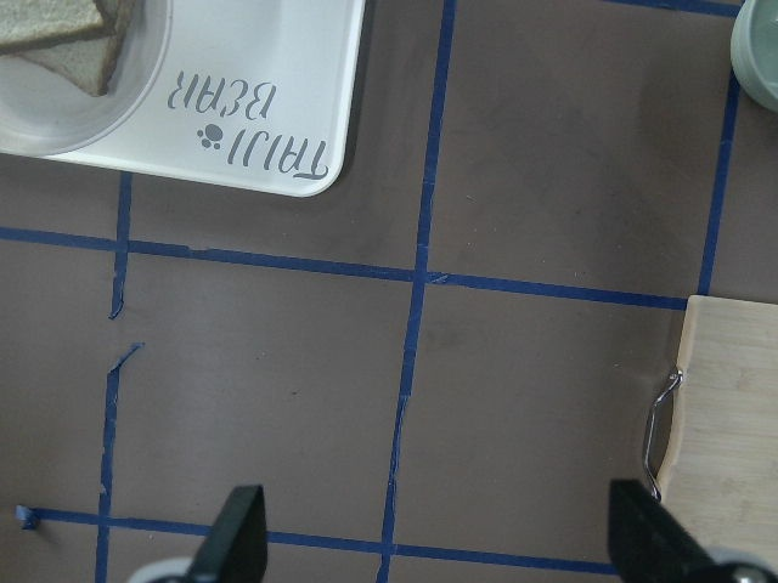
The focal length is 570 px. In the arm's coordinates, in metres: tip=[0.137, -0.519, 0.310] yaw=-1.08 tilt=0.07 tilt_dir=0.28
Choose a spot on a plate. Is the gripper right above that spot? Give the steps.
Plate: pixel (50, 118)
Where the gripper would land: (401, 346)
Gap right in the image: about -0.263 m
Gap up in the image: about 0.185 m
Image right, in the arm's axes = (cos(yaw), sin(yaw)) = (cos(-1.08), sin(-1.08)) = (0.471, -0.882)
Image up, in the arm's axes = (-sin(yaw), cos(yaw)) = (0.882, 0.471)
Move = gap right * image right + gap up * image up = -0.263 * (0.471, -0.882) + 0.185 * (0.882, 0.471) = (0.039, 0.319) m
Target = tip + move = (0.137, -0.519) + (0.039, 0.319) = (0.176, -0.200) m
Distance to move = sqrt(0.039^2 + 0.319^2) = 0.321 m
Lined up (within 0.02 m)? 0.321 >= 0.02, so no
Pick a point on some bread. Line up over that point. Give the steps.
Bread: pixel (30, 23)
Where the gripper would land: (401, 346)
Gap right in the image: about -0.260 m
Gap up in the image: about 0.244 m
Image right, in the arm's axes = (cos(yaw), sin(yaw)) = (cos(-1.08), sin(-1.08)) = (0.471, -0.882)
Image up, in the arm's axes = (-sin(yaw), cos(yaw)) = (0.882, 0.471)
Move = gap right * image right + gap up * image up = -0.260 * (0.471, -0.882) + 0.244 * (0.882, 0.471) = (0.093, 0.344) m
Target = tip + move = (0.137, -0.519) + (0.093, 0.344) = (0.230, -0.175) m
Distance to move = sqrt(0.093^2 + 0.344^2) = 0.356 m
Already lined up (within 0.02 m)? 0.356 >= 0.02, so no
